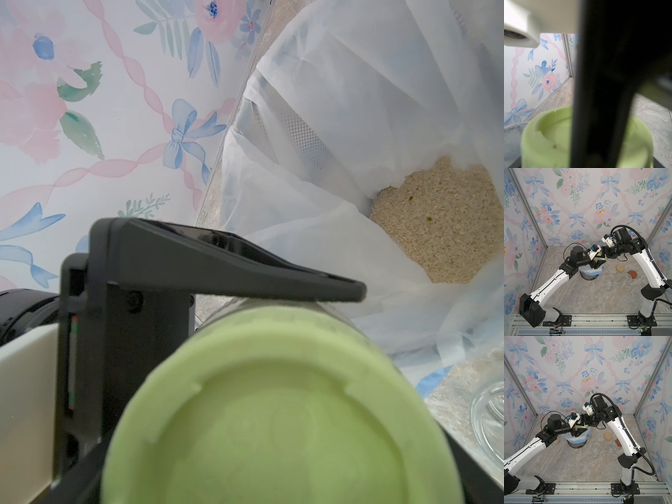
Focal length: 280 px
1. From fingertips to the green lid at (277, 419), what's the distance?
4.0 cm
